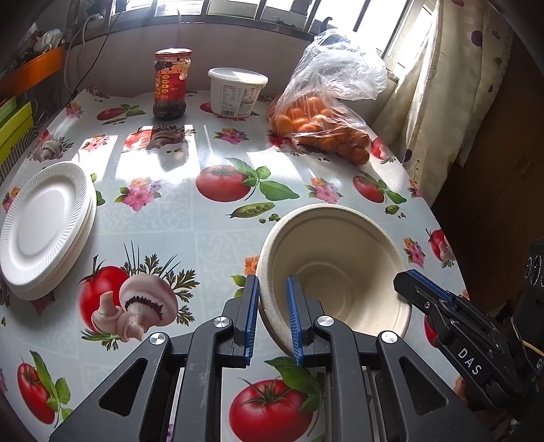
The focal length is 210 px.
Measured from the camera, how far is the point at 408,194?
0.358 m

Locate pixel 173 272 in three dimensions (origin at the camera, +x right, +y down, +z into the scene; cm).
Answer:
(-8.8, 3.9, 17.1)

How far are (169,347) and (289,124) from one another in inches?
14.58

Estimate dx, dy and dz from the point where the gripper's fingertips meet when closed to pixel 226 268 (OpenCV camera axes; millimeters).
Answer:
(-40, 2, 57)

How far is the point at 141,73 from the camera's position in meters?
0.360

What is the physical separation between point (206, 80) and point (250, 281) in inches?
22.06

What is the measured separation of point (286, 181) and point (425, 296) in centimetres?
22.4

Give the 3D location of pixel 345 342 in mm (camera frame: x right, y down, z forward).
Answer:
(28, 42, 65)

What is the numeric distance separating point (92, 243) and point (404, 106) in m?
0.827

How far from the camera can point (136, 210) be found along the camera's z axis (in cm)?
19.5

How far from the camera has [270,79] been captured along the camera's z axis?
1.581 feet

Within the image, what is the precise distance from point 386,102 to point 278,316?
79.7 centimetres

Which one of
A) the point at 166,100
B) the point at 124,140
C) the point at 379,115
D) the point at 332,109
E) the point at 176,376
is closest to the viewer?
the point at 176,376

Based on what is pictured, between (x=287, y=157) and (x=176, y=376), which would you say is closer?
(x=176, y=376)

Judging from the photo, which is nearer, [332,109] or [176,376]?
[176,376]

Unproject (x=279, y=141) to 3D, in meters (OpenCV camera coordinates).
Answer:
(0.016, -0.157, 0.354)

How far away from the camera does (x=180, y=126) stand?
0.313 meters

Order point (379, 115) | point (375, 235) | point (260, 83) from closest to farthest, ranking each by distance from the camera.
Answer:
point (375, 235), point (260, 83), point (379, 115)

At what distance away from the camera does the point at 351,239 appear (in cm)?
18.0

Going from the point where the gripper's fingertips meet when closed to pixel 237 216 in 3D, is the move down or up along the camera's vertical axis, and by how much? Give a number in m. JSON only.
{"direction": "up", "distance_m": 0.048}

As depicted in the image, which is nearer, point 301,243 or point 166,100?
point 301,243

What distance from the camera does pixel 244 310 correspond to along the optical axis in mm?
88

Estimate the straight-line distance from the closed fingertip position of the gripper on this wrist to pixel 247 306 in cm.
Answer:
4.1

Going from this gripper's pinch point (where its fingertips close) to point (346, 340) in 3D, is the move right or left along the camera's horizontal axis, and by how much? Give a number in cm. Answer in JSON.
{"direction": "right", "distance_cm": 2.9}

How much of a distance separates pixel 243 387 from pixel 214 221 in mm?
164

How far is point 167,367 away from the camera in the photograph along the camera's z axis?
6.0 cm

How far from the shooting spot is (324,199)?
0.937ft
